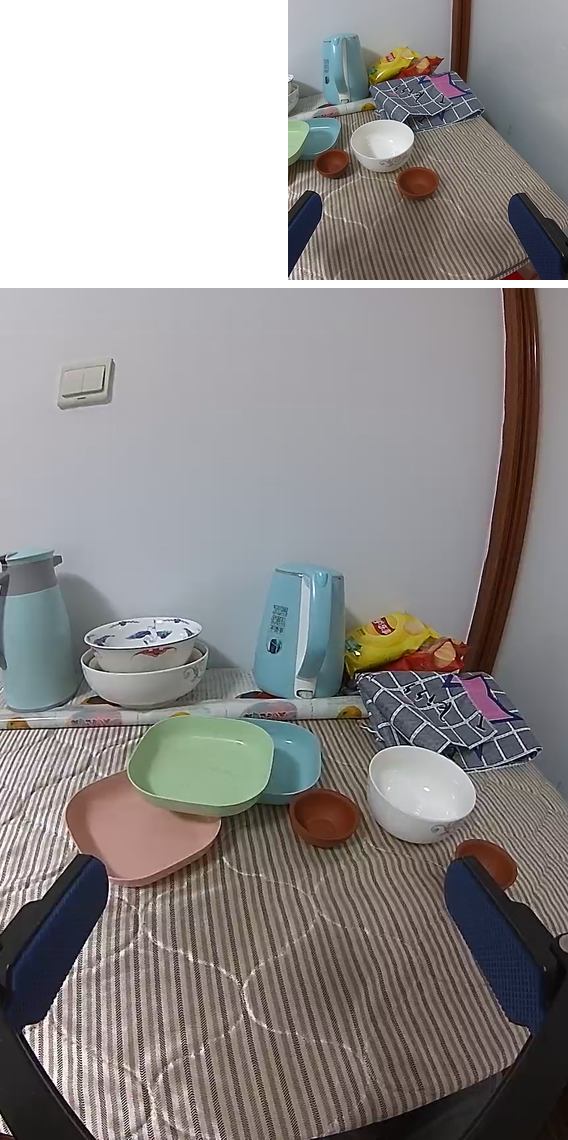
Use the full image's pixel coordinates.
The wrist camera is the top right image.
| the white bowl located at 383,150 width across | 12.3 centimeters |
| Euclidean the counter located at 411,237–the white bowl located at 383,150 | 19.8 centimeters |
| estimated depth of the counter located at 411,237 | 31.0 centimeters |
